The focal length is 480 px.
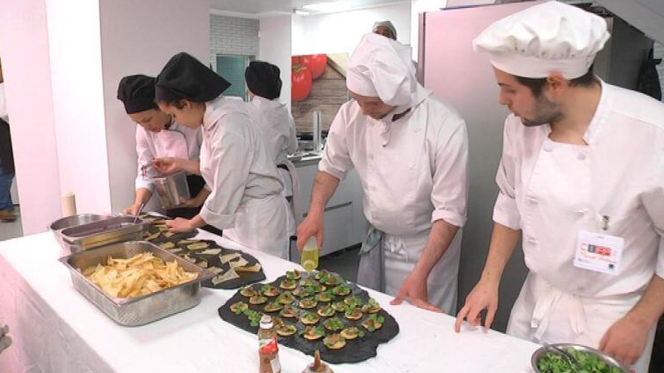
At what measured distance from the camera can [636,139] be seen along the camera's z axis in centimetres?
117

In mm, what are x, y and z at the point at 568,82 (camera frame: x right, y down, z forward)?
(588, -260, 1199)

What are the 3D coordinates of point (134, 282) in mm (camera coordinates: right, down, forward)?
(-599, 290, 1463)

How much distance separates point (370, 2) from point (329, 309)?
6.70 metres

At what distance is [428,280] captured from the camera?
6.45 feet

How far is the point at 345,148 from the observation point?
2.09m

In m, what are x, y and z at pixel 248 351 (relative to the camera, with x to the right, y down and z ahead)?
(-0.22, 0.43, 1.25)

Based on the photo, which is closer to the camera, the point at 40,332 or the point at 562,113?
the point at 562,113

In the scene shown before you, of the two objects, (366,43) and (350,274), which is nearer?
(366,43)

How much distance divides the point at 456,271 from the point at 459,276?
1.38ft

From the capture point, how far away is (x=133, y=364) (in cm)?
120

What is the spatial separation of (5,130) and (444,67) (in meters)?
5.07

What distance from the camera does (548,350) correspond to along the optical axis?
109 cm

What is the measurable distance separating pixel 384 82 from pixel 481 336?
0.85 meters

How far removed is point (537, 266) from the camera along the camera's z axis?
53.1 inches

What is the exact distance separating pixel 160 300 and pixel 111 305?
0.13 m

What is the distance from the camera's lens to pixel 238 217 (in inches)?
87.8

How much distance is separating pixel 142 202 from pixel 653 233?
7.32 feet

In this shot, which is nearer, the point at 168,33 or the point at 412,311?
the point at 412,311

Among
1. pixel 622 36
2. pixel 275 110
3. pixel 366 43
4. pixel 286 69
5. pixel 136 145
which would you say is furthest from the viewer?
pixel 286 69

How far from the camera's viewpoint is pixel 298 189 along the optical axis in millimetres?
3584

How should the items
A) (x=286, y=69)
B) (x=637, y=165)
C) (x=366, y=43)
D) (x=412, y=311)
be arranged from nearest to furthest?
(x=637, y=165) < (x=412, y=311) < (x=366, y=43) < (x=286, y=69)

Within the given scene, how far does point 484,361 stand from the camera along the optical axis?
3.88 feet
